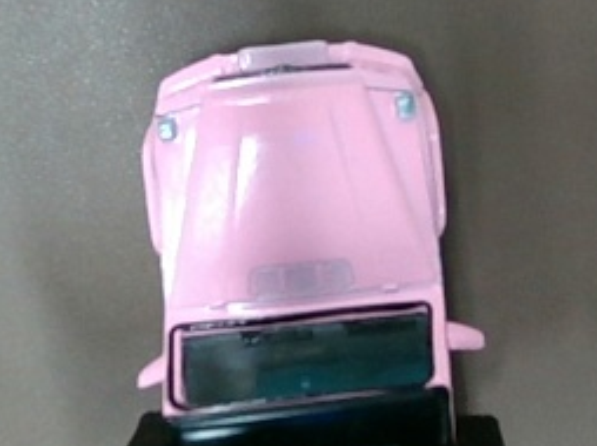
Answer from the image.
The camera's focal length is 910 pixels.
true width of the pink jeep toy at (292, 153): 5.0 cm
